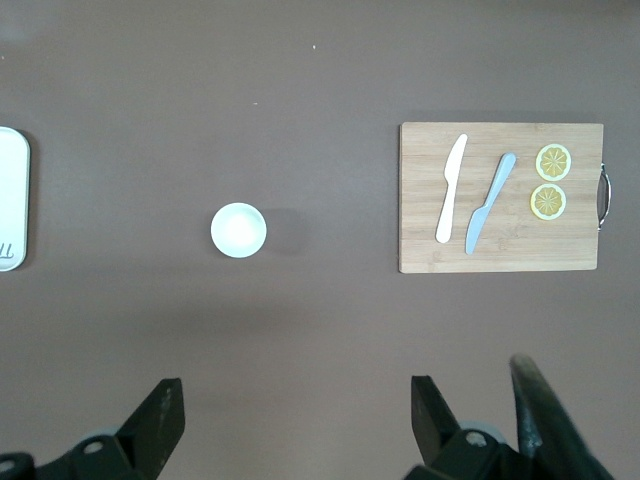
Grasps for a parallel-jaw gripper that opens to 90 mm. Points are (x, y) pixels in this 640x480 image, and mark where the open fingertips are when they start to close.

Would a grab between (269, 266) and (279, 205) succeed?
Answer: No

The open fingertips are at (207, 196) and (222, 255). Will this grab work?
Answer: No

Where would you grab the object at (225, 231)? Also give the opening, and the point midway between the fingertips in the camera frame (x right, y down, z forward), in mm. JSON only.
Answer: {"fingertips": [[232, 200], [249, 259]], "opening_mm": 90, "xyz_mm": [-119, -17, 567]}

